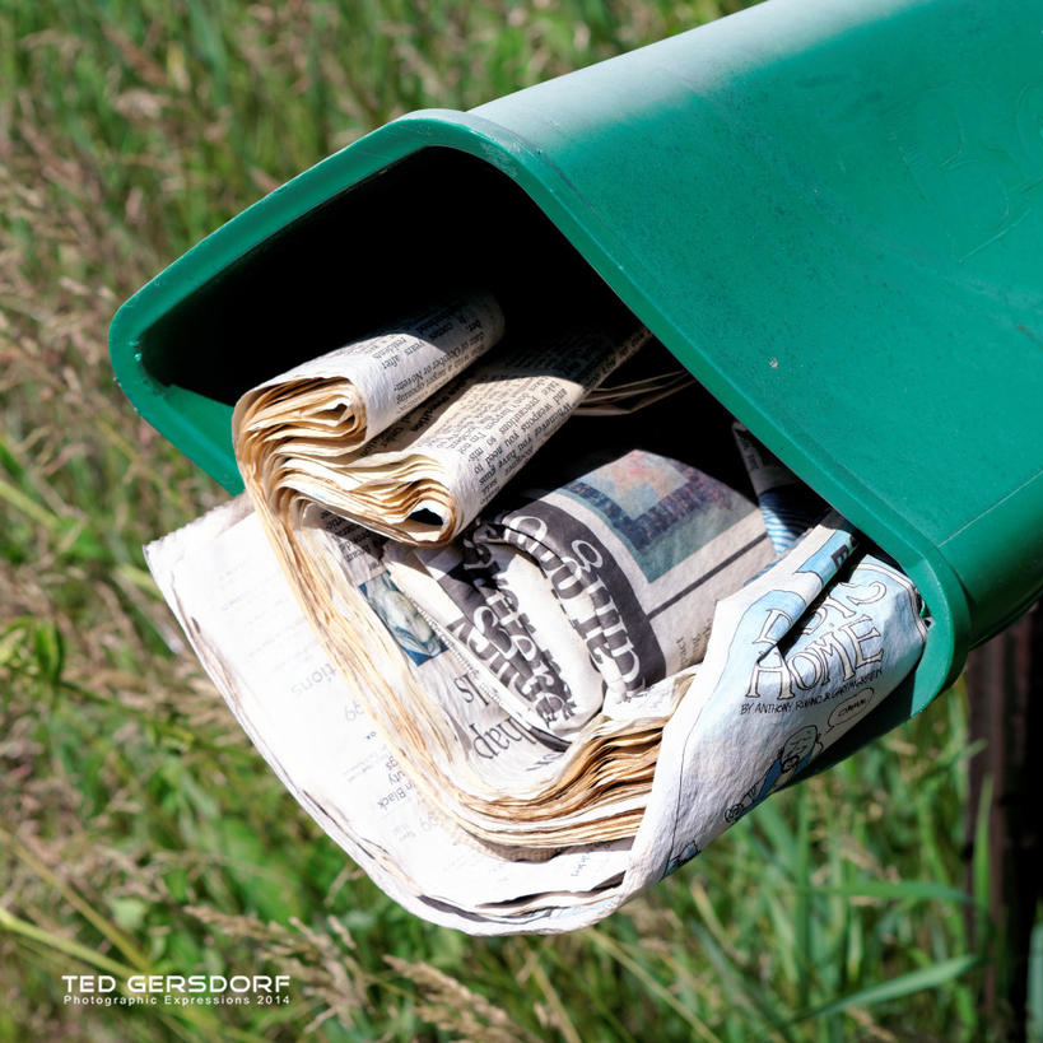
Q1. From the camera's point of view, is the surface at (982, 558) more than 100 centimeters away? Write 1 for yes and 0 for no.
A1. 0

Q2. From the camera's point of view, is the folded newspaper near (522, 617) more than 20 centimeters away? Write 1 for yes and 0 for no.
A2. 1

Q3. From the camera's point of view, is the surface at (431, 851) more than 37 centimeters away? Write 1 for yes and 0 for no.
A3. 1

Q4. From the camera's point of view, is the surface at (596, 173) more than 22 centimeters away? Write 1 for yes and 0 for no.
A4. 1

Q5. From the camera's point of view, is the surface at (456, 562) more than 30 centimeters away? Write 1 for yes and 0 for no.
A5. 1

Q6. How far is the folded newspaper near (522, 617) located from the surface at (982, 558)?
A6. Around 118 millimeters.

